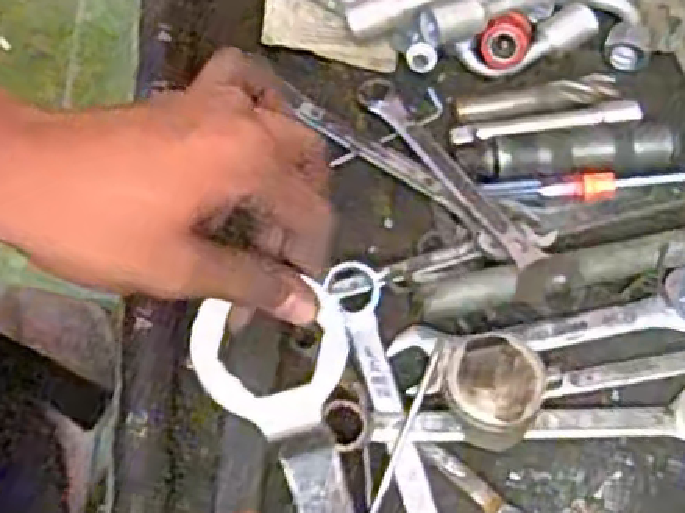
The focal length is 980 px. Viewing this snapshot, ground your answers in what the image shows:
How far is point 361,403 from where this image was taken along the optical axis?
53.0cm

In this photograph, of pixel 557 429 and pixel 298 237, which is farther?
pixel 557 429

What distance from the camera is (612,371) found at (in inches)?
21.28

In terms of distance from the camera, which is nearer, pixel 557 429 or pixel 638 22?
pixel 557 429

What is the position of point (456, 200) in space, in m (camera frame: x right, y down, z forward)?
(0.067, -0.033, 0.569)

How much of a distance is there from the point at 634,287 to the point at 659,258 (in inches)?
0.87

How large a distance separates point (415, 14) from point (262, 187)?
28.1 cm

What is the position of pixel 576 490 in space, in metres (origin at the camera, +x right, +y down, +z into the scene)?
(0.124, 0.123, 0.519)

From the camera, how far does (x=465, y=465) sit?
520mm

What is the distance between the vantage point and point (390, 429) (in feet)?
1.71

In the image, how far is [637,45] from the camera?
61.0 centimetres

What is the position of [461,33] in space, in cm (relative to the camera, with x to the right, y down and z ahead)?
(7.4, -13.9, 59.7)

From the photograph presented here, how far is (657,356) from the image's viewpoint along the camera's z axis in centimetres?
54.4

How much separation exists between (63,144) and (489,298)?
0.27m

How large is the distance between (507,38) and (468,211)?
0.12m

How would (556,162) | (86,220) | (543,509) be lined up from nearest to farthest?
1. (86,220)
2. (543,509)
3. (556,162)

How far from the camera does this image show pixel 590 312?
1.809ft

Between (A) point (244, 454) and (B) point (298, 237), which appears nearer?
(B) point (298, 237)

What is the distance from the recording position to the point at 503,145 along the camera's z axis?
58.1 cm

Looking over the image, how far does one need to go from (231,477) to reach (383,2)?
29.3 cm

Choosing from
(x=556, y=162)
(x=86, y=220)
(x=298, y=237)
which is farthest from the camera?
(x=556, y=162)

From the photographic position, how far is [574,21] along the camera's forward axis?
0.62 metres

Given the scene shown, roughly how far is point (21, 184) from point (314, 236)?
11.0 centimetres
